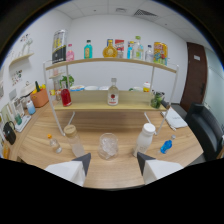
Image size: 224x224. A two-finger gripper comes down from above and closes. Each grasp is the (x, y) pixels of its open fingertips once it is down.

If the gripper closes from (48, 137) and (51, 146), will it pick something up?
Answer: Yes

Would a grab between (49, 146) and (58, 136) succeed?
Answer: Yes

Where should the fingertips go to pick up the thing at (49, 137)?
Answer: [[48, 145], [57, 138]]

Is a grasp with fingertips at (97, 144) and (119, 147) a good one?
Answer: Yes

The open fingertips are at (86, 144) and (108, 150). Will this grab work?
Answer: No

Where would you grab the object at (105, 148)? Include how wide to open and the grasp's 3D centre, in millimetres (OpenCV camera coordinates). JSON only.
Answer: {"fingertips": [[96, 146], [120, 146]], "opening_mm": 89, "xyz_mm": [-12, 123, 300]}

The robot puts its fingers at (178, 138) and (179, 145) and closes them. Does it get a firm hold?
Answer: No

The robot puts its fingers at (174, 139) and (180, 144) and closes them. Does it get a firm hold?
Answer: No

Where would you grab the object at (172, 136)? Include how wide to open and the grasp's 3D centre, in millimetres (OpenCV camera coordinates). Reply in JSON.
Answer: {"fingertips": [[167, 138], [174, 143]], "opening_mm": 40, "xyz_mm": [240, 116, 283]}

